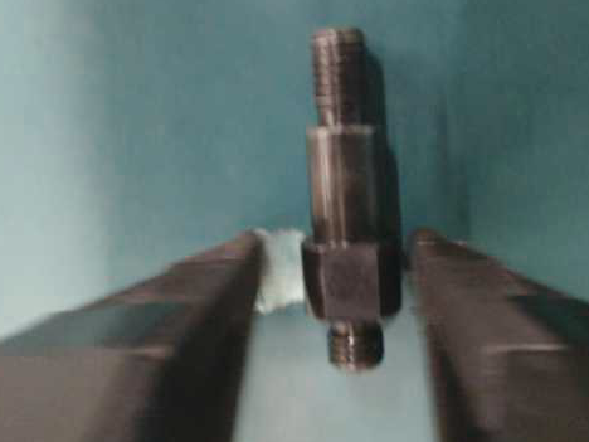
From one end to the other, the shaft is roughly 7 cm.
A gripper closing on the shaft needs an opening of about 2 cm.
